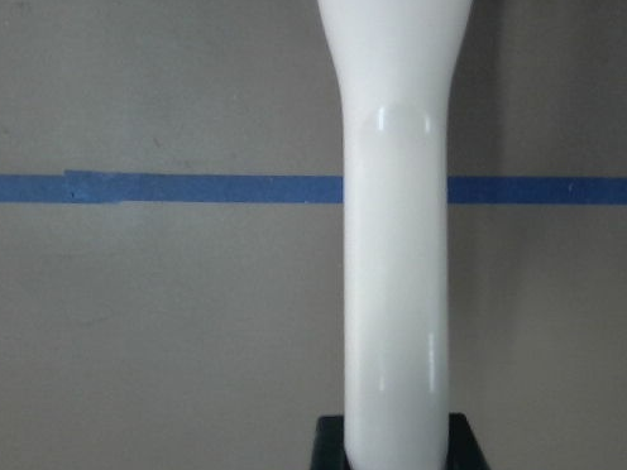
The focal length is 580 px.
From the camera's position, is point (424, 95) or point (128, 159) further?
point (128, 159)

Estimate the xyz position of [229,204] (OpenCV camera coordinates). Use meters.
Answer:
(-0.029, -0.011, 0.205)

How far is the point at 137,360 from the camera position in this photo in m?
0.229

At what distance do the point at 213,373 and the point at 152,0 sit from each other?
13.4cm

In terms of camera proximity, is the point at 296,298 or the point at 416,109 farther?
the point at 296,298

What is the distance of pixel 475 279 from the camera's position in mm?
211

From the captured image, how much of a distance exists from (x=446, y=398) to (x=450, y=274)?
0.074 m

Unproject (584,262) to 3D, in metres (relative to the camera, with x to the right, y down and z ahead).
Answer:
(0.099, 0.010, 0.208)

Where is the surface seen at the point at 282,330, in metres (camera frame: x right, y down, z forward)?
(-0.012, 0.036, 0.222)

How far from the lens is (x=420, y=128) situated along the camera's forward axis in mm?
138

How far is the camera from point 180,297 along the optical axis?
21.8 centimetres

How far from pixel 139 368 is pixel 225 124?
10.2 cm

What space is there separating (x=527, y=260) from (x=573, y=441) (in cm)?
8.7

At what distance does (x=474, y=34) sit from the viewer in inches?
7.14

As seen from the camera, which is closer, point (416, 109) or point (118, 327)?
point (416, 109)

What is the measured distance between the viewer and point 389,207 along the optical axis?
139mm

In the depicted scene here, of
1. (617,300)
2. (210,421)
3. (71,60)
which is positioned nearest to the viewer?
(71,60)

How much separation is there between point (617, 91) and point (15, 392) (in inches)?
9.72

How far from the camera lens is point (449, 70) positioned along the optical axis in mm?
140

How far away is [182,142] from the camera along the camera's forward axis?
19.7 centimetres

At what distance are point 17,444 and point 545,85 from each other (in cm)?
24.4

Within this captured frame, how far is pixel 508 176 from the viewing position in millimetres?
197

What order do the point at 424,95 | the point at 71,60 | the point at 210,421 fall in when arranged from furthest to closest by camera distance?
the point at 210,421 → the point at 71,60 → the point at 424,95
